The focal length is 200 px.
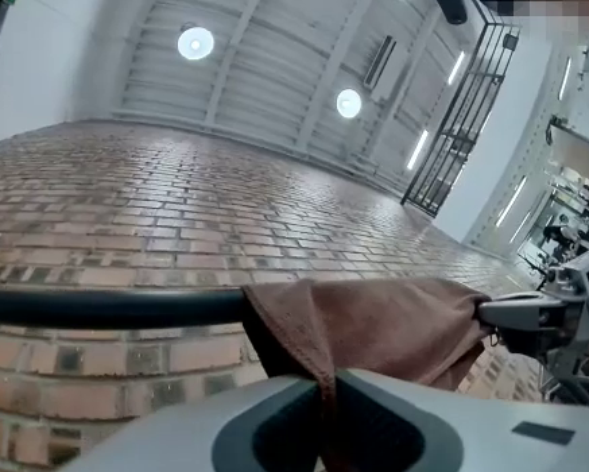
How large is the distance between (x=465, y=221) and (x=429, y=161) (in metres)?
1.67

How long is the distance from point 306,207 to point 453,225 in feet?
9.86

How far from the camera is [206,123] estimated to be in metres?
3.48

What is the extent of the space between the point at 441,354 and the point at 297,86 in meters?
4.94

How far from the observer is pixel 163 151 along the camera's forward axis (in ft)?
4.42

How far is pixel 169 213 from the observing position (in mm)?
620

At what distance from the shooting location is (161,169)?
986 mm

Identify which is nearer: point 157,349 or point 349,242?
point 157,349

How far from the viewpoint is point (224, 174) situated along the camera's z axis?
3.977 ft

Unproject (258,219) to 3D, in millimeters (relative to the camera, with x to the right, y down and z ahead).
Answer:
(-138, -65, 784)

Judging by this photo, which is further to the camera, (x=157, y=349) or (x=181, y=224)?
(x=181, y=224)

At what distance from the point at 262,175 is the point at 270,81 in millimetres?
3410

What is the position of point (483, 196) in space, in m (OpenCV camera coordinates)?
(2.886, -0.734, 2.377)

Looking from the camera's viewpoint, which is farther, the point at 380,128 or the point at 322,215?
the point at 380,128

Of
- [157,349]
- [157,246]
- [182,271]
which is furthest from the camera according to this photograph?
[157,246]

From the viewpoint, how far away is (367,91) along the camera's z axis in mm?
4269

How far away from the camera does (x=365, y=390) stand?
6.9 centimetres

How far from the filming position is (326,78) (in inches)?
154.56

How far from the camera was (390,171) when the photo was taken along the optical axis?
18.132 feet

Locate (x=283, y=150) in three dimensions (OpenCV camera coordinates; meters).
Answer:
(-0.253, -1.806, 4.240)

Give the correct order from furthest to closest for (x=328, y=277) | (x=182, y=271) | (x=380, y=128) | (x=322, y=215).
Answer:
(x=380, y=128) > (x=322, y=215) > (x=328, y=277) > (x=182, y=271)

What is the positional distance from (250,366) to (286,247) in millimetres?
418

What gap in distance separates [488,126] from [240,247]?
4.11 m
